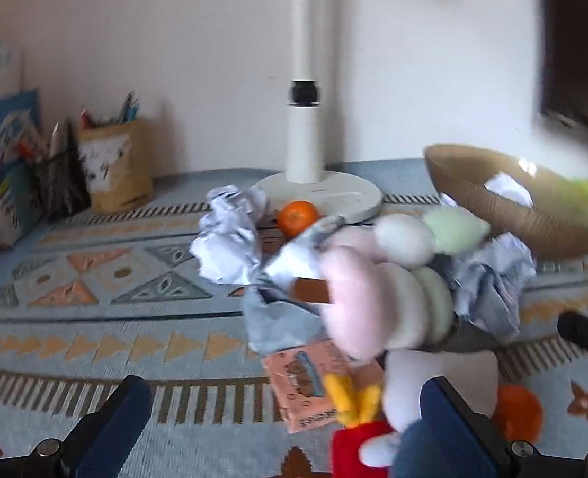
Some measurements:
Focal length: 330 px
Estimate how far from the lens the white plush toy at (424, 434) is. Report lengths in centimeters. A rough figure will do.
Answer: 9 cm
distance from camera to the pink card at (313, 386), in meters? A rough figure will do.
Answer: 0.14 m
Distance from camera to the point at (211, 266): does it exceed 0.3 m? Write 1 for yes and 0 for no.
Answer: 0
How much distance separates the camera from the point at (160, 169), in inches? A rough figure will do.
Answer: 17 in
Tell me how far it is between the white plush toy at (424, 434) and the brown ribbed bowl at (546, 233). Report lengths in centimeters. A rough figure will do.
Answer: 23 cm
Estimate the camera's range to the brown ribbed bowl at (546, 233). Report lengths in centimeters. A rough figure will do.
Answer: 22 cm
